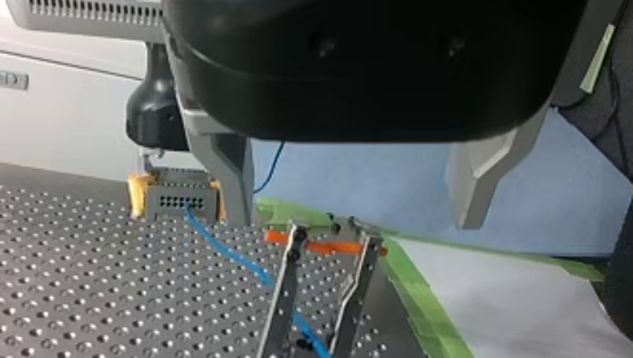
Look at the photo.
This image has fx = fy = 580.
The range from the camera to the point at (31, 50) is ninety-eight centimetres.
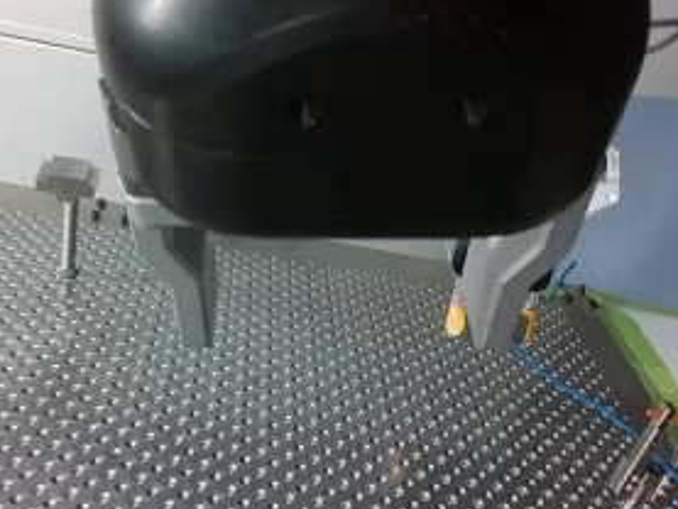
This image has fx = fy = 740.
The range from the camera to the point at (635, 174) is one hundred thirteen centimetres.
